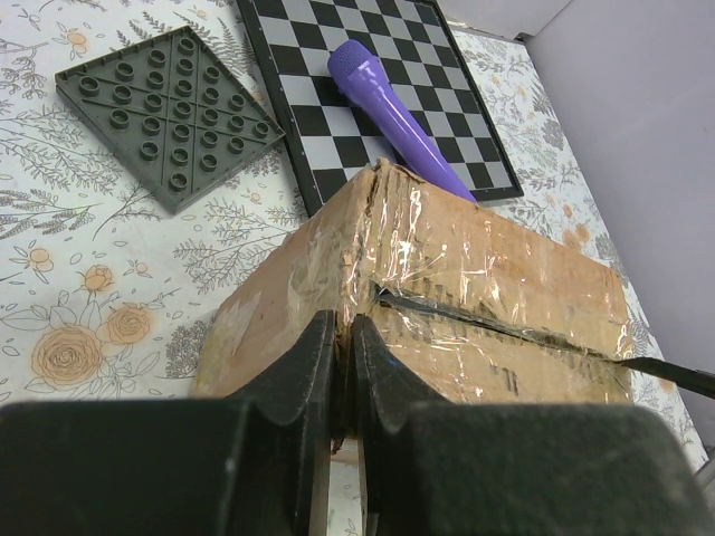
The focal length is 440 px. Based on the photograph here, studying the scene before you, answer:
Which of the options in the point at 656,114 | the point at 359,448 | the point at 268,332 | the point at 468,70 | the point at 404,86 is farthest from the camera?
the point at 656,114

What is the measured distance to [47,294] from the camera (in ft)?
0.949

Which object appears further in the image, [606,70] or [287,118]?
[606,70]

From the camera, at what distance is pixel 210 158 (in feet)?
1.182

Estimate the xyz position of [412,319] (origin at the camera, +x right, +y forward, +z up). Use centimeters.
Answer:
(2.3, 16.0, -1.7)

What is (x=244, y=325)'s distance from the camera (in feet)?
0.697

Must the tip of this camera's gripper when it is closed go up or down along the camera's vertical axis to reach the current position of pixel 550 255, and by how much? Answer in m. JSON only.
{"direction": "up", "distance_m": 0.026}

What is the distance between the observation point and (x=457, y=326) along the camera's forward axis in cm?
16.9

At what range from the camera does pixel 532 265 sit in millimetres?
201

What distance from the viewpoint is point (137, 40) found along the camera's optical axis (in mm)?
385

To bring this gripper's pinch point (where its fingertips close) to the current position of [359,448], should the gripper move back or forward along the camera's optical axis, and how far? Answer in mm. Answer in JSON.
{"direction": "back", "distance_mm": 38}

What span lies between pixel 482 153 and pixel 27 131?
46.7 centimetres

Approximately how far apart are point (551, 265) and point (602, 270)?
0.140 ft

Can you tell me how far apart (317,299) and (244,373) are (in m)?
0.058

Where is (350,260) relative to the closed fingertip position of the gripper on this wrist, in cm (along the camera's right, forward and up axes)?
(0.2, 0.0, 2.2)

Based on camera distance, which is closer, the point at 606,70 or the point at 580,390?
the point at 580,390

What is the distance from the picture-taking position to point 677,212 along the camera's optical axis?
2.113 ft

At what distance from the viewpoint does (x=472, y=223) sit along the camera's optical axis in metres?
0.190

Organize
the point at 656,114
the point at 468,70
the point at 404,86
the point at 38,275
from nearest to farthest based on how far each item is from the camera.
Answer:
the point at 38,275
the point at 404,86
the point at 468,70
the point at 656,114

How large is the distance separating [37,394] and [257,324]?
0.179 metres

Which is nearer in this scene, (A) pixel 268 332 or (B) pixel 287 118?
(A) pixel 268 332

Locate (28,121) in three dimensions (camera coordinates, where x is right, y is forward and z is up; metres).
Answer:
(-0.236, 0.319, 0.111)

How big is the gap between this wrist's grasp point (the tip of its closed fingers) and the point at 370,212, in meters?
0.043

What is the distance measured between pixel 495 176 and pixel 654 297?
0.364 meters

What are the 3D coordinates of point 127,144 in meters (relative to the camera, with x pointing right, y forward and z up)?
(-0.169, 0.333, 0.098)

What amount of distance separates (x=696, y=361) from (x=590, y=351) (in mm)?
618

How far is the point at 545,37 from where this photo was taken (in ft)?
2.528
